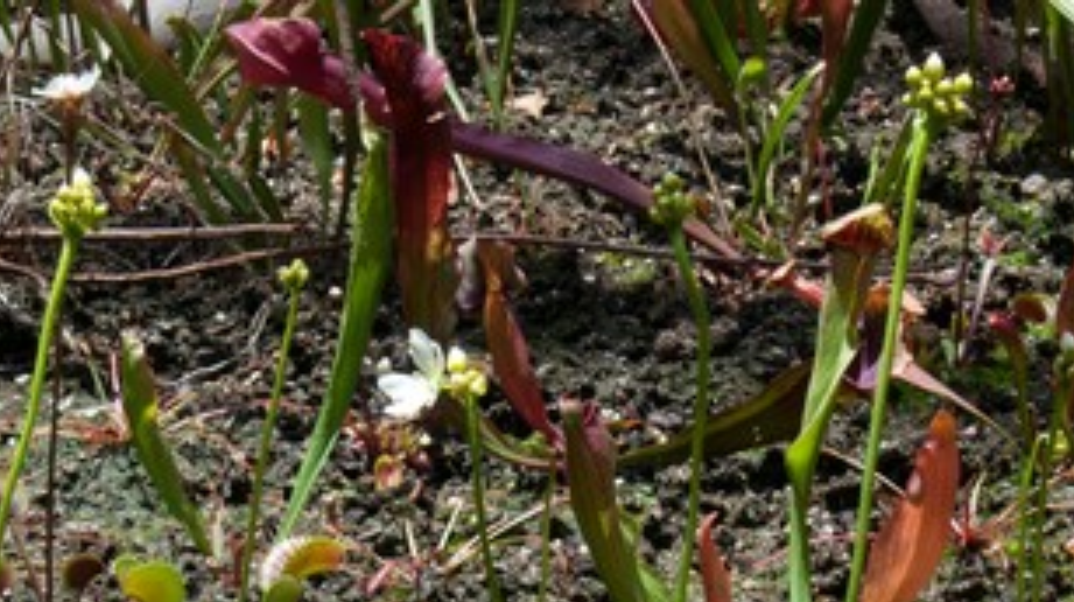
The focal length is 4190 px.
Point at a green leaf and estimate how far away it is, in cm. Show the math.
Pixel: (348, 330)
Edges: (288, 533), (386, 148)
Size in the image = √((386 - 288)² + (533 - 148)²) = 397 px
True size ≈ 9.4 cm
Distance from the camera = focal length × true size / size in the image = 4190 × 9.4 / 397 = 99.2 cm
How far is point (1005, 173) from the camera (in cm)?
124.9
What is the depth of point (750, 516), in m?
1.10
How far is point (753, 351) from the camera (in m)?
1.16
